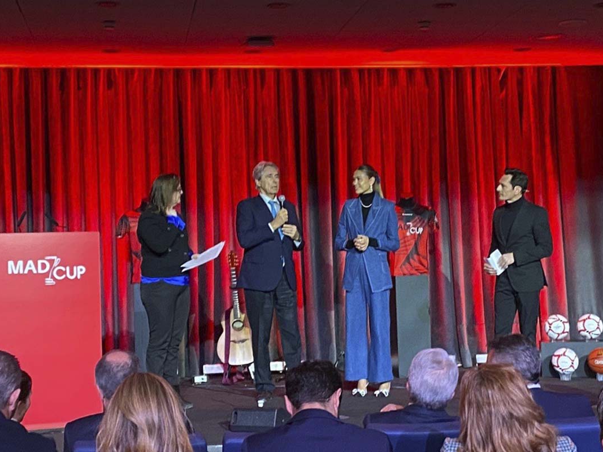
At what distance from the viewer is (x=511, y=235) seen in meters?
6.38

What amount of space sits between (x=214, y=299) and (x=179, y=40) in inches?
90.7

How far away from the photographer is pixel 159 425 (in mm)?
2181

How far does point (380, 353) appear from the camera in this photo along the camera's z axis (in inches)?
243

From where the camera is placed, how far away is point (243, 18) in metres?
6.71

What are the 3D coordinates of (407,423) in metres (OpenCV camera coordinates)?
(0.35, 0.66, 3.07)

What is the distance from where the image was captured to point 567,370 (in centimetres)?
718

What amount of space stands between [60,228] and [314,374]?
19.2ft

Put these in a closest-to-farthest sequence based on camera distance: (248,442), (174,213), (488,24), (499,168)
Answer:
(248,442) → (174,213) → (488,24) → (499,168)

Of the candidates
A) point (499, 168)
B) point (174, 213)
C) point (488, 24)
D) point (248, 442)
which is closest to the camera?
point (248, 442)

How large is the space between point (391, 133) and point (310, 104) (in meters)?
0.80

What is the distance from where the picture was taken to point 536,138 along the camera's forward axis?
878cm

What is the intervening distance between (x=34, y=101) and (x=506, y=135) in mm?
4351

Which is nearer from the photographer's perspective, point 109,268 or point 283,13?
point 283,13

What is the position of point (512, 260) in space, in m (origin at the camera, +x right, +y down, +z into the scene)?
(1.44, 0.23, 6.30)

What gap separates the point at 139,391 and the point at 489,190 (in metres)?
6.88

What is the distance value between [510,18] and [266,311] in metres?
2.93

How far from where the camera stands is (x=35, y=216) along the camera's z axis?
804cm

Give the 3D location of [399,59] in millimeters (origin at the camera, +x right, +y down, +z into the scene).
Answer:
(905, -1531, 8469)

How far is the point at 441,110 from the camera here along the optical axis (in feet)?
28.7

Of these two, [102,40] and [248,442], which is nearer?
[248,442]

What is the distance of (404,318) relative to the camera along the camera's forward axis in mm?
7516

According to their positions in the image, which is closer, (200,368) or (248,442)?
(248,442)
